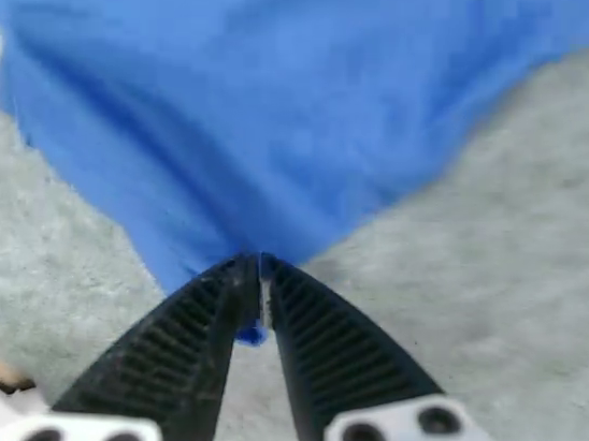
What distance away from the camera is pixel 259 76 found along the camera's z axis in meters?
0.150

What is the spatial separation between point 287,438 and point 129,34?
0.635 ft

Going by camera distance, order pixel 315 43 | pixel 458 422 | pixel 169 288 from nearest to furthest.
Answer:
pixel 458 422
pixel 315 43
pixel 169 288

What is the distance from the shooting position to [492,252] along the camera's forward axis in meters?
0.182

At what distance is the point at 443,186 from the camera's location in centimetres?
16.9

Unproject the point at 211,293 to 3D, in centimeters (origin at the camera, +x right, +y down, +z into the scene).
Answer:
(-1.9, 1.7, 11.4)

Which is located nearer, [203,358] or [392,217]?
[203,358]

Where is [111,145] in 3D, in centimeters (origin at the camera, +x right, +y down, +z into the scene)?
(-6.1, -2.5, 16.2)

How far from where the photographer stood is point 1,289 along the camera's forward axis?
203mm

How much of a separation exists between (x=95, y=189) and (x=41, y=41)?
51mm

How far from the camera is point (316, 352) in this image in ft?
0.318

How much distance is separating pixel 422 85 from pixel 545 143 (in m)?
0.048

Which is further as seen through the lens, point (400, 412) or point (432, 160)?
point (432, 160)

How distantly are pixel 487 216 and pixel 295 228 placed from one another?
0.068m

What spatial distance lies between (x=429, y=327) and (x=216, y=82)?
129 mm

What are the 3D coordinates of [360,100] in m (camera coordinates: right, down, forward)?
(0.021, -0.038, 0.151)

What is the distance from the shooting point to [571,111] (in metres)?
0.155

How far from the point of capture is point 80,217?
183 millimetres

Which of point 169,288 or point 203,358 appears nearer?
point 203,358

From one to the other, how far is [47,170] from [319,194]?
9.8 centimetres

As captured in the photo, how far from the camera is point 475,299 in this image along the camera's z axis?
0.194 m

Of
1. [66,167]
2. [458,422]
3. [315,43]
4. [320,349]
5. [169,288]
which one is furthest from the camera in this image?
[169,288]

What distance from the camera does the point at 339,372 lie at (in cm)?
9.2
